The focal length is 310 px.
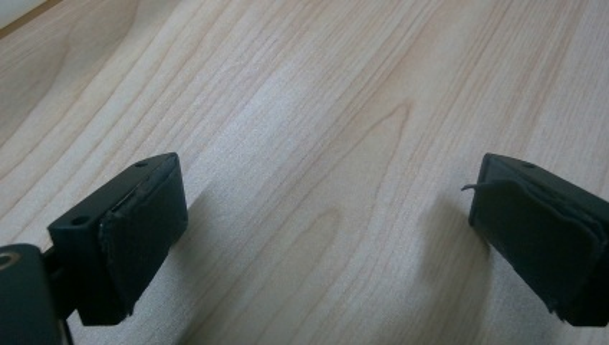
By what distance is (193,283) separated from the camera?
89 millimetres

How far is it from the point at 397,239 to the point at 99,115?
111mm

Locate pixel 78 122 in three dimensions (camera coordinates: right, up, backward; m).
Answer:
(-0.080, 0.017, -0.110)

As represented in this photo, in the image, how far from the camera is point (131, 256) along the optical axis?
0.064 m

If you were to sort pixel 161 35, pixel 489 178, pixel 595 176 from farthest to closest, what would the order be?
pixel 161 35 → pixel 595 176 → pixel 489 178

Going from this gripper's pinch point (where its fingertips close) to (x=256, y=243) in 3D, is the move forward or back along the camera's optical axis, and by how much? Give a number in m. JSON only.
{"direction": "back", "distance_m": 0.019}

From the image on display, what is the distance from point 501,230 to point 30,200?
5.46 inches

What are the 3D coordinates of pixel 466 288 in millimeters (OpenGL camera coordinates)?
(46, -33, -88)

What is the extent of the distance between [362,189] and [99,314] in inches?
2.93

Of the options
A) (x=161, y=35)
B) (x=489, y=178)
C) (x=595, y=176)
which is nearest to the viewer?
(x=489, y=178)

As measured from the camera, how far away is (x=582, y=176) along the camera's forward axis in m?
0.102

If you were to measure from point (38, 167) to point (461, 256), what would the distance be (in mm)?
139

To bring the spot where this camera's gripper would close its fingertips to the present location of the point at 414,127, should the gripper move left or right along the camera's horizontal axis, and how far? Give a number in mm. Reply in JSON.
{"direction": "right", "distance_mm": 28}

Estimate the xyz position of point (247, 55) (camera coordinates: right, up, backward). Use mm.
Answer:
(-22, 46, -122)

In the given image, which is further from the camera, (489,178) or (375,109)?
(375,109)

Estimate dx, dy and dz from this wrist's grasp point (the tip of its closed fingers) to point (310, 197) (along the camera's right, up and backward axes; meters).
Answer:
(-0.008, -0.002, 0.014)

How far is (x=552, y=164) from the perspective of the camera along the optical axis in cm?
10.4

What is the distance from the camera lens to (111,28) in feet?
0.420

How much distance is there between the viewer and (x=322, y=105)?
113 mm

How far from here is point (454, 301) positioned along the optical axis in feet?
0.285

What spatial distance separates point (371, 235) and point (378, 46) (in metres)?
0.076

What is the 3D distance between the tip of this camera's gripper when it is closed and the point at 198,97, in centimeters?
6.0

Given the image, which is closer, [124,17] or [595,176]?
[595,176]

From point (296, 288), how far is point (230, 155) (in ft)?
0.156

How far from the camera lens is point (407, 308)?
0.283ft

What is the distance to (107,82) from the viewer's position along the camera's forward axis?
11.7cm

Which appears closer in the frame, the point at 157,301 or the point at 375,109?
the point at 157,301
